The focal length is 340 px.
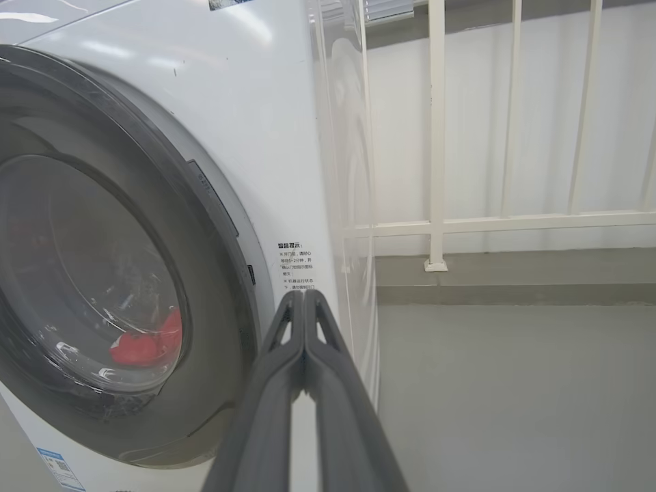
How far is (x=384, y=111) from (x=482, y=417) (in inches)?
36.00

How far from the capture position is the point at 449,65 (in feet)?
3.552

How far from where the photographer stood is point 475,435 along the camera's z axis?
644 mm

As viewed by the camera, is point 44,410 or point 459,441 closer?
point 44,410

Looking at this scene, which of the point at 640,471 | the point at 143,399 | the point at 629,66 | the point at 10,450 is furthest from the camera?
the point at 629,66

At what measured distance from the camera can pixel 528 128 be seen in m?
1.090

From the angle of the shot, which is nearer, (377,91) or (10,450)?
(10,450)

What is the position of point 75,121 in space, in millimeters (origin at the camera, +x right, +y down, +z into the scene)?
(-193, -96, 242)

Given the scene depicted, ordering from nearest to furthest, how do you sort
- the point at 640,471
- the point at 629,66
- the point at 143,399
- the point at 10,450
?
the point at 143,399
the point at 640,471
the point at 10,450
the point at 629,66

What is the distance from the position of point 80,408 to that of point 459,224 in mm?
1113

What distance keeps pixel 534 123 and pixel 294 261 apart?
42.77 inches

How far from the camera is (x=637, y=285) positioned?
3.257 ft

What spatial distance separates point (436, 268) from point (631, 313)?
528 millimetres

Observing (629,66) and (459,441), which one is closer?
(459,441)

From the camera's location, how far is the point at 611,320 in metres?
0.950

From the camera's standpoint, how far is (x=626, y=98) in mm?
1013

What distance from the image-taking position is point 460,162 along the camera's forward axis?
45.49 inches

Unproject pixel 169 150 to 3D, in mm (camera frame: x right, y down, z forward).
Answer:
(-114, -69, 236)

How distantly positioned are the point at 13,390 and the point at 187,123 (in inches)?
18.08

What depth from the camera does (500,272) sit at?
3.750ft

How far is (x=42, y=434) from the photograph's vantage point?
48.2 centimetres

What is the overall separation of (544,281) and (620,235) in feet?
1.228

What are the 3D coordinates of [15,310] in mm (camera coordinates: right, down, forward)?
(-418, 85, 395)
